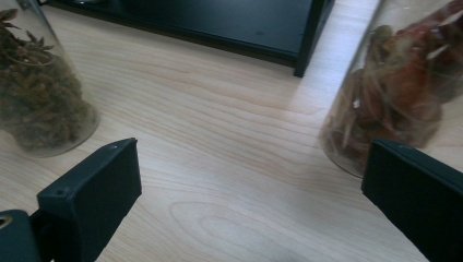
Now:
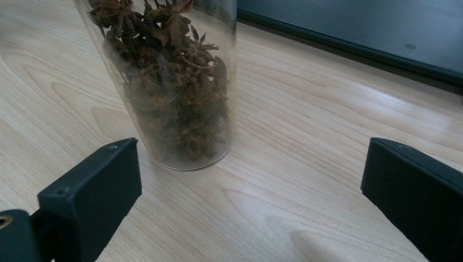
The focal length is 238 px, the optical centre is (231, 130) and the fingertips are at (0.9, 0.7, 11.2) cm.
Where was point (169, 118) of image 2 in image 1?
[3, 109]
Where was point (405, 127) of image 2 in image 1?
[245, 97]
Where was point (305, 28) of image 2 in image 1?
[166, 24]
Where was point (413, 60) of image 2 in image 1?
[262, 45]
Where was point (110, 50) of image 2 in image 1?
out of view
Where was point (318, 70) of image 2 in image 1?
[185, 60]
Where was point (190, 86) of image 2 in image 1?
[12, 80]
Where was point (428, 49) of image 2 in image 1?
[273, 34]
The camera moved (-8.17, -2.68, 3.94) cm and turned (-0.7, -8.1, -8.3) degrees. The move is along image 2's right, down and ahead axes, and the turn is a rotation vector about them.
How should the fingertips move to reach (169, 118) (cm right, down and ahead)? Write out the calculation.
Match in image 1: (3, 109)
Lens distortion: small
Corrected for the turn = (3, 109) rotated by (0.7, 8.1, 8.3) degrees = (65, 82)
Shift in x = 65 - 169 = -104 px
Pixels from centre = 65 - 231 = -166 px
Depth = (focal length * move right - pixels from centre * move ahead) / shift = (238 * (-8.17) - (-166) * 3.94) / (-104) = (-1944.46 - (-654.04)) / (-104) = -1290.42 / (-104) = 12.4 cm
Right of the camera = (x - centre x) * depth / focal length = (169 - 231) * 12.4 / 238 = -3.2 cm
Down from the camera = (y - centre y) * depth / focal length = (118 - 130) * 12.4 / 238 = -0.6 cm
Offset = (right, down, depth) - fingertips = (-3.2, -0.6, 12.4) - (0.9, 0.7, 11.2) = (-4.1, -1.3, 1.2) cm
Is that point where the fingertips would close? no
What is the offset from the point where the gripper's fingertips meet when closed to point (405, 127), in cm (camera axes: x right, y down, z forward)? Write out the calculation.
Match in image 1: (245, 97)
Lens distortion: small
Corrected for the turn = (245, 97) rotated by (0.7, 8.1, 8.3) degrees = (284, 98)
Shift in x = 284 - 405 = -121 px
Pixels from centre = 284 - 231 = 53 px
Depth = (focal length * move right - pixels from centre * move ahead) / shift = (238 * (-8.17) - 53 * 3.94) / (-121) = (-1944.46 - 208.82) / (-121) = -2153.28 / (-121) = 17.8 cm
Right of the camera: about 13.2 cm
Down from the camera: about -0.3 cm
Offset = (right, down, depth) - fingertips = (13.2, -0.3, 17.8) - (0.9, 0.7, 11.2) = (12.3, -1.0, 6.6) cm
Is that point where the fingertips would close? no
